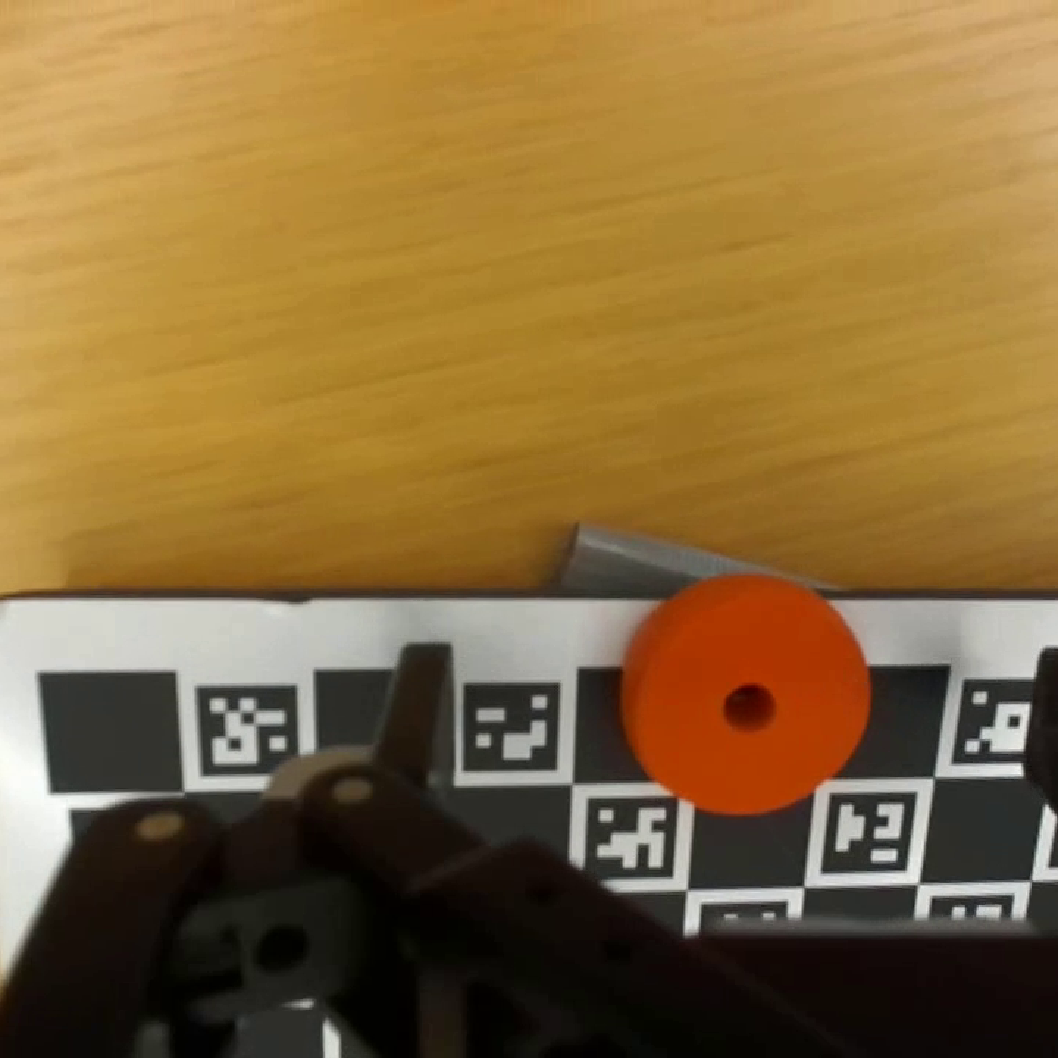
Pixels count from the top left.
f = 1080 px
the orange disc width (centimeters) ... 3.8
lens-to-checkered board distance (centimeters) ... 18.1
